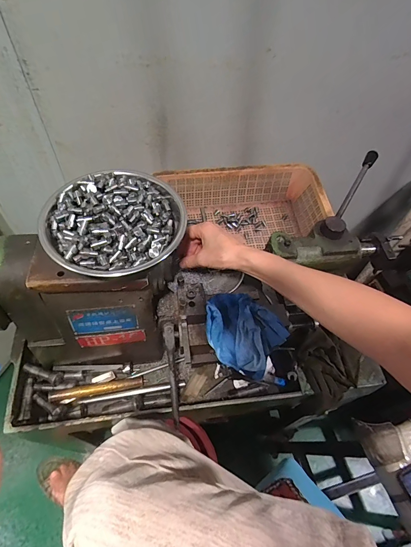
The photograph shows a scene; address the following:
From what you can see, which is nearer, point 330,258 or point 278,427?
point 330,258

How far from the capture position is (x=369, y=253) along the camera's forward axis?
1.725 ft

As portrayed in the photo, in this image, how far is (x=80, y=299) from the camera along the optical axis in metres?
0.446

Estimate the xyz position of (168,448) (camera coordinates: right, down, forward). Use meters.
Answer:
(-0.051, 0.239, 0.427)

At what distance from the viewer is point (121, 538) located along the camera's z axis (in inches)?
11.46

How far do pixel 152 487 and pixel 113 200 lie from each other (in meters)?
0.329

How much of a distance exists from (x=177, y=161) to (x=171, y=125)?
9.9 centimetres

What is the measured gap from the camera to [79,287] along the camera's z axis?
0.400 meters

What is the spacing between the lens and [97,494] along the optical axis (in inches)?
12.42

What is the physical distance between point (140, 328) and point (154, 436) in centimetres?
16.2

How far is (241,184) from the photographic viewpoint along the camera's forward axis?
2.582ft

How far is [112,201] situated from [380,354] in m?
0.348

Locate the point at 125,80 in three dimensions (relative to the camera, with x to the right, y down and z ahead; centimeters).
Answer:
(-17.0, -41.0, 66.5)

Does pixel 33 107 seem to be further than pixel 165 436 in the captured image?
Yes

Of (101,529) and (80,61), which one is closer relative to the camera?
(101,529)

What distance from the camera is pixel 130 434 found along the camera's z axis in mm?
413

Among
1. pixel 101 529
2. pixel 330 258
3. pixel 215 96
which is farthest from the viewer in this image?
pixel 215 96

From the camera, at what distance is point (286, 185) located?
0.805 metres

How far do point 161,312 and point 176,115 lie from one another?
1.598 ft

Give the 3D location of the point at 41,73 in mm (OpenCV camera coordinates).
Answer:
(-328, -399, 623)

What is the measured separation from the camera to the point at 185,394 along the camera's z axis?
59.6 centimetres

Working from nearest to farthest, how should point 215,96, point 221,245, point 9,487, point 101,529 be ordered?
point 101,529 < point 221,245 < point 215,96 < point 9,487

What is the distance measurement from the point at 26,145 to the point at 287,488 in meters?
0.889
